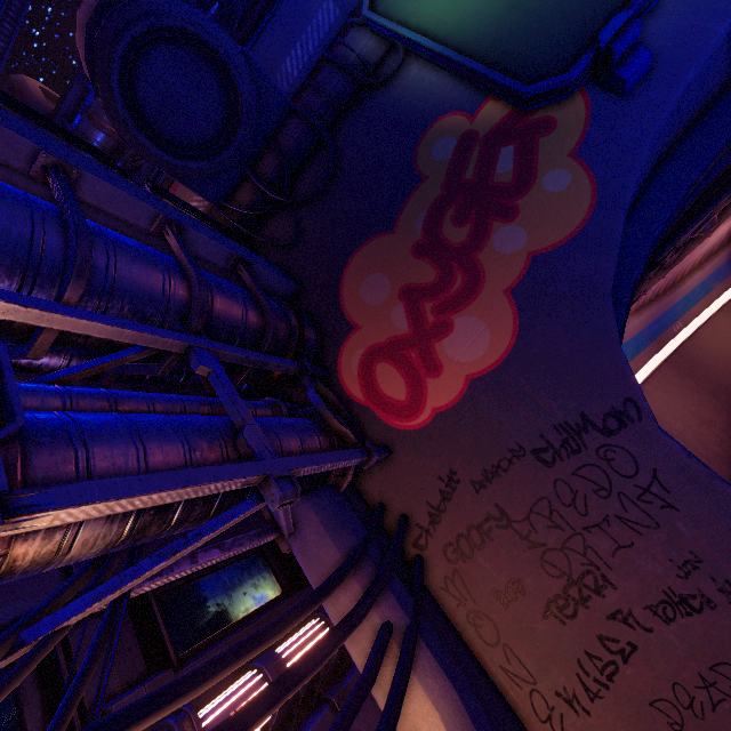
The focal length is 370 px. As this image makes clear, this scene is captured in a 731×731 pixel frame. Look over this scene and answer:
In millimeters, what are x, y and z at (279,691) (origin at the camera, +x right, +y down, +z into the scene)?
(-702, 2656, 2977)

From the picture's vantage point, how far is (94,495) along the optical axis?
2549 mm

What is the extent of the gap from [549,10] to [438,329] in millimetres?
5796

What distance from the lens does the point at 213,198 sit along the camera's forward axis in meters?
9.66

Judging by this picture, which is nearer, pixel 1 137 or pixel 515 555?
pixel 1 137

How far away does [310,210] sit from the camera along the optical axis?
9.04 metres

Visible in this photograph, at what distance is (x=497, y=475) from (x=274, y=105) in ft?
32.1

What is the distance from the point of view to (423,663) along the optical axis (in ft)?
16.1

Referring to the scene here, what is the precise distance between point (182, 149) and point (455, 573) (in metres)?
9.35

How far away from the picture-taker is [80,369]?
4555 millimetres

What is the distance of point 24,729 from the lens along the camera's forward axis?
467 cm

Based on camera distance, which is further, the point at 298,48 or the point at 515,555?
the point at 298,48

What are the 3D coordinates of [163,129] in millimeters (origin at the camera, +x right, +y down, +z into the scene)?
(-3732, -4366, 6766)

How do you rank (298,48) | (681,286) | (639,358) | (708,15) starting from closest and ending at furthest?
(708,15) < (298,48) < (639,358) < (681,286)

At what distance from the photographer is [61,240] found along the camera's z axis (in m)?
3.94

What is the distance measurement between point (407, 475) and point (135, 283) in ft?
17.7

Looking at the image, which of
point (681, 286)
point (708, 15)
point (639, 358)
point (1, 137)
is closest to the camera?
point (1, 137)

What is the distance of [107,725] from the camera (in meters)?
2.35

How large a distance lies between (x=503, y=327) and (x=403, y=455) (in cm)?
302

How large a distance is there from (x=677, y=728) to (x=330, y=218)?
1041 cm

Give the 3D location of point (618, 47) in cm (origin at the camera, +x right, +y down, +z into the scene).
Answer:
(390, -490, 563)

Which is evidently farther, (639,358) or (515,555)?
(639,358)

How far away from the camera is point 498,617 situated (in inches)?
234
